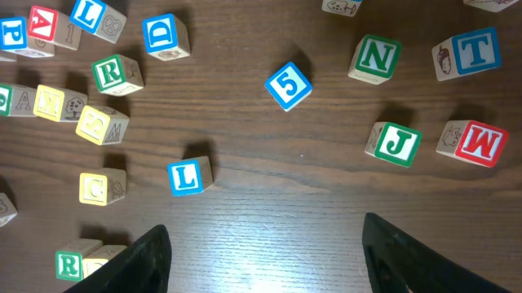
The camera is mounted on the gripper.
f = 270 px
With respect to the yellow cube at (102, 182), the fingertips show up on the right side of the frame.
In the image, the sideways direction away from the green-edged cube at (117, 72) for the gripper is right.
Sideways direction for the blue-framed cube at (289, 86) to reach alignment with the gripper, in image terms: left.
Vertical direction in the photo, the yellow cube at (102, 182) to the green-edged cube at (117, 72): up.
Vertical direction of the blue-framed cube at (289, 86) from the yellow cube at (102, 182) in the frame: up
